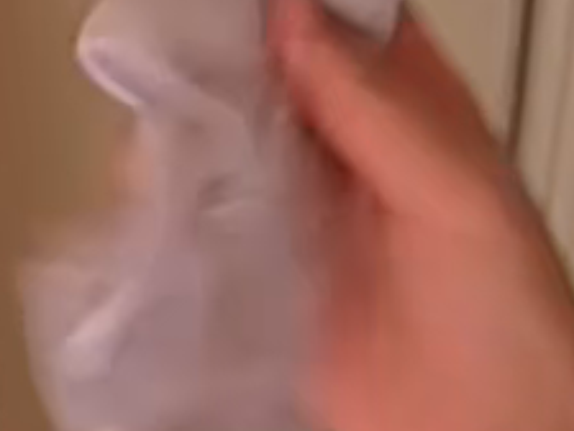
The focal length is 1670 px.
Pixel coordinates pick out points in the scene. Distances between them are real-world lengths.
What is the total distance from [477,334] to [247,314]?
2.59 inches

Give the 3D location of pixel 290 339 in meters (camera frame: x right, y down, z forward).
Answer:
(0.001, 0.024, 0.333)

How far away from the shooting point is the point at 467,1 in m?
1.647

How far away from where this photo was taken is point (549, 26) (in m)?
1.670

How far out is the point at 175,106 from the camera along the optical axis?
1.062ft

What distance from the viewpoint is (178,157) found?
0.324 metres

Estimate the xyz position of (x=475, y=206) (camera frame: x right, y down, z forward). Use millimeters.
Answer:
(39, -2, 360)

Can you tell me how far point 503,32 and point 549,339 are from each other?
1317mm

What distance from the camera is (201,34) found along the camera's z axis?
0.328m

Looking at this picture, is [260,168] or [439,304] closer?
[260,168]

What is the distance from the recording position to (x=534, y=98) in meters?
1.716

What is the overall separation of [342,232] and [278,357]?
0.056 metres

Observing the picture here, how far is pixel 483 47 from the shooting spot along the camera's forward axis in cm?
166.5

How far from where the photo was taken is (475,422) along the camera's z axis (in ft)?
1.256

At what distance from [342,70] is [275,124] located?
26 millimetres

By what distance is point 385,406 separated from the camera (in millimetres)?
390

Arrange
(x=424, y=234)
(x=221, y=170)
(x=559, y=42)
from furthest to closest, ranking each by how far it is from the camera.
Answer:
(x=559, y=42)
(x=424, y=234)
(x=221, y=170)

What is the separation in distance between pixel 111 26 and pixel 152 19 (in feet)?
0.034

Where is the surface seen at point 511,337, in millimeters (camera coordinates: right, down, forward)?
(47, 26, 371)

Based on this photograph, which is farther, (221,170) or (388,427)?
(388,427)

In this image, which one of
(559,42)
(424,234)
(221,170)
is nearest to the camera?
(221,170)
